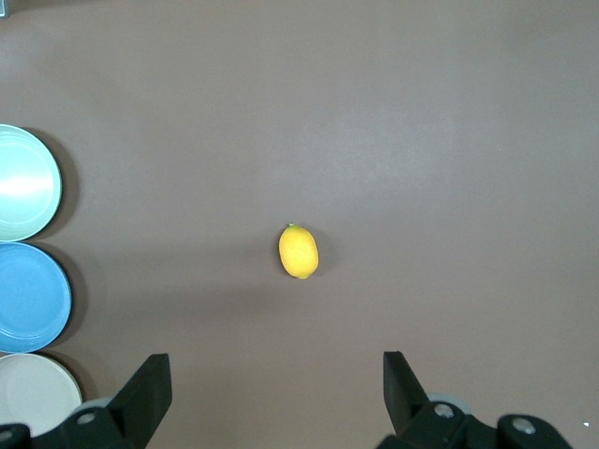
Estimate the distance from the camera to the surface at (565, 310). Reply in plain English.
By my estimate, the surface at (565, 310) is 634 mm from the camera.
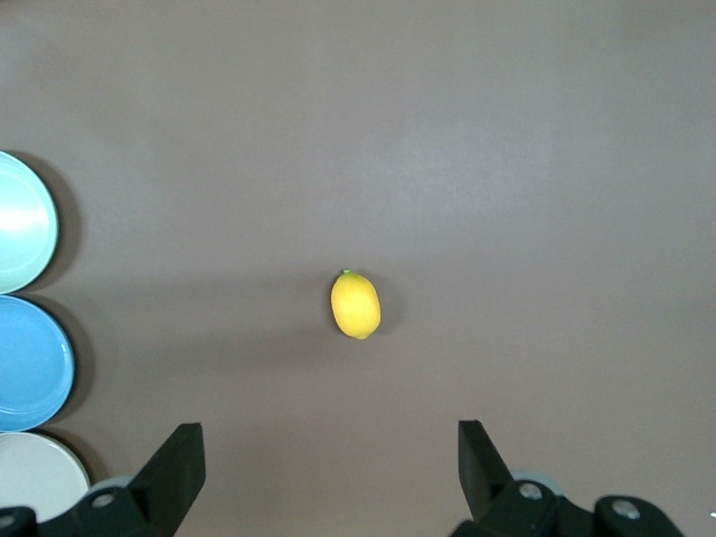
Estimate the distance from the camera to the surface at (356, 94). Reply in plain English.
By my estimate, the surface at (356, 94) is 577 mm from the camera.
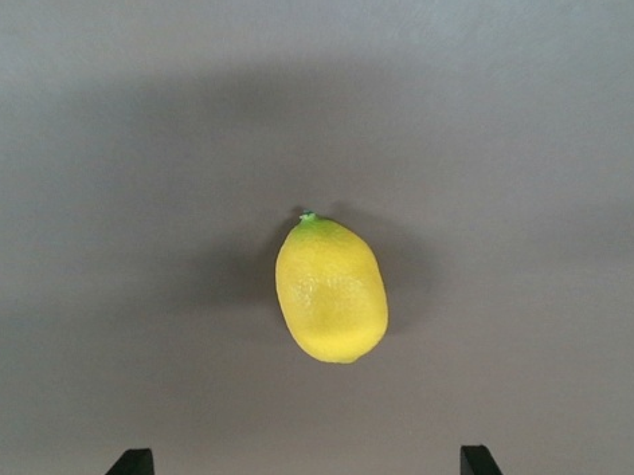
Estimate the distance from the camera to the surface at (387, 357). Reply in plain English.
By my estimate, the surface at (387, 357) is 361 mm from the camera.
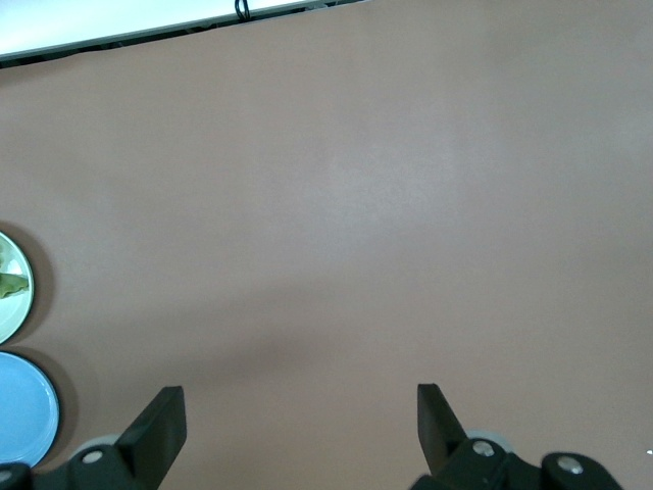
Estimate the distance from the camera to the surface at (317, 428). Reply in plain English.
By my estimate, the surface at (317, 428) is 636 mm from the camera.
